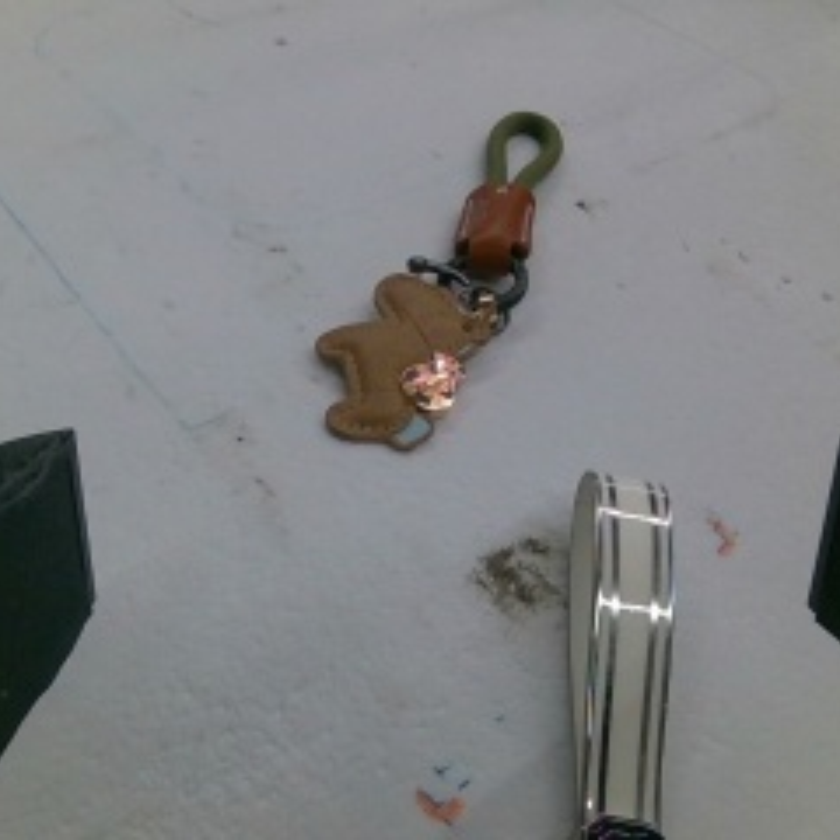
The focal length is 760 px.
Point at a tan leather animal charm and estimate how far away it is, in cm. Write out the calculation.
Position in the image: (397, 355)
Opposite edges: (346, 327), (452, 390)
Span in pixels = sqrt((452 - 346)**2 + (390 - 327)**2) = 123 px
True span ~ 3.3 cm
Distance = focal length * true span / span in pixels = 760 * 3.3 / 123 = 20.4 cm
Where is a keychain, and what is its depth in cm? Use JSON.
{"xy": [442, 306], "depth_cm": 21.6}
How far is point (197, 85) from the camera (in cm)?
29.9
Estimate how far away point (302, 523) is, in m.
0.174
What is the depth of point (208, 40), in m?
0.325
